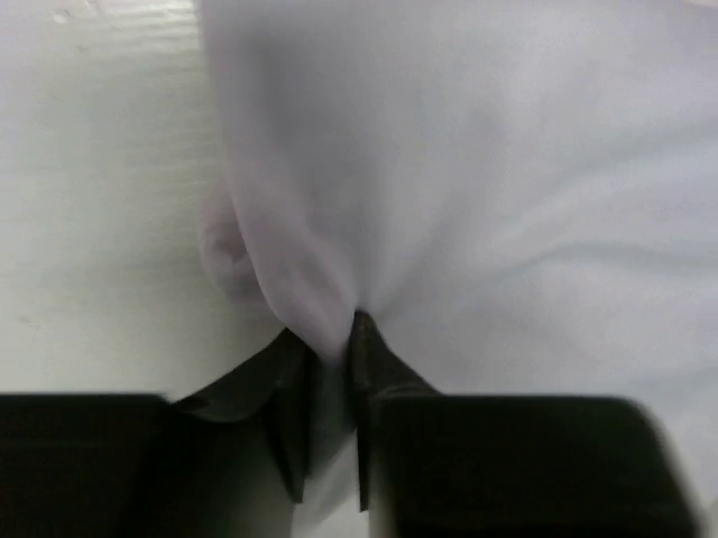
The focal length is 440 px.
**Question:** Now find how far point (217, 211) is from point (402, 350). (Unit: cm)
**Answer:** The straight-line distance between point (402, 350) and point (217, 211) is 7.5 centimeters.

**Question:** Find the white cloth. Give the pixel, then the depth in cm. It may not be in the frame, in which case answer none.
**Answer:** (505, 168), 12.6 centimeters

